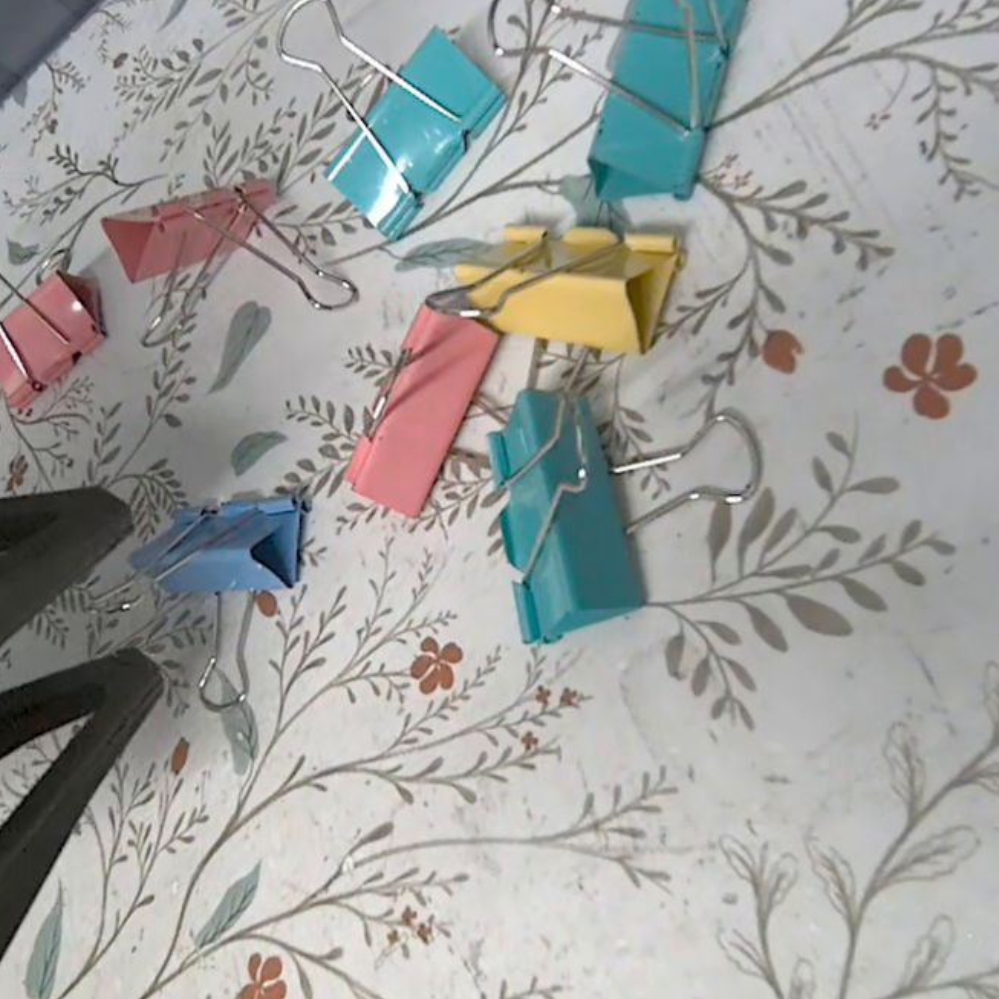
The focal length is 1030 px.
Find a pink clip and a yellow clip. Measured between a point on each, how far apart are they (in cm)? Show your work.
Pink clip: pixel (449, 352), depth ~ 27.7 cm
Yellow clip: pixel (582, 289), depth ~ 24.4 cm
Difference in the image plane ~ 3.2 cm
Depth difference = 27.7 - 24.4 = 3.3 cm
Total distance = sqrt(difference in the image plane**2 + depth difference**2) = sqrt(3.2**2 + 3.3**2) = 4.6 cm
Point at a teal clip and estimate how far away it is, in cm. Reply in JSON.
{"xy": [418, 130], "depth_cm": 29.8}
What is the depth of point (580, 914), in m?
0.224
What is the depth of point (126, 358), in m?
0.374
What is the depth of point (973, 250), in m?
0.212
